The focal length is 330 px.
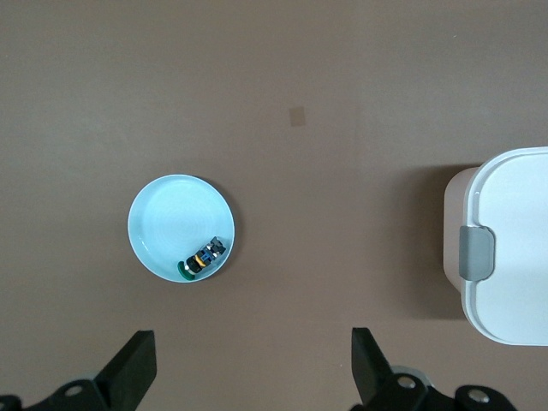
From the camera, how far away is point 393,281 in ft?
1.796

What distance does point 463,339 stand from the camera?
1.795 feet

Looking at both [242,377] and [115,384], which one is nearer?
[115,384]

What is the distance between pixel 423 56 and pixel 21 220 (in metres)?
0.742

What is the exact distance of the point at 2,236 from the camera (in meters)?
0.611

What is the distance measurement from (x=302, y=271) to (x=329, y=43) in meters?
0.367

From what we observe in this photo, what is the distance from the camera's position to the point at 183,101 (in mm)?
546

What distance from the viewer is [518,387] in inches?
21.50

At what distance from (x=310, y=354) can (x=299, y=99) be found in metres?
0.431

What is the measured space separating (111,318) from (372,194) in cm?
51.7

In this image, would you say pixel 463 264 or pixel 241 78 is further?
pixel 241 78

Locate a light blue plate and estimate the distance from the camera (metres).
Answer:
(167, 214), 0.575 metres

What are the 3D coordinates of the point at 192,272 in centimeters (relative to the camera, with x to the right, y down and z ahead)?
(-14.0, 10.5, 54.7)

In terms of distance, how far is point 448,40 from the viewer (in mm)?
494

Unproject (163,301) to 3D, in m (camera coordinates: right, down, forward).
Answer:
(-0.203, 0.167, 0.595)

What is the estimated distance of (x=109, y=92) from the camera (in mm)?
557

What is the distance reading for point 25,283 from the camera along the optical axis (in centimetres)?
61.9

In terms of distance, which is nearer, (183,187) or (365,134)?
(365,134)
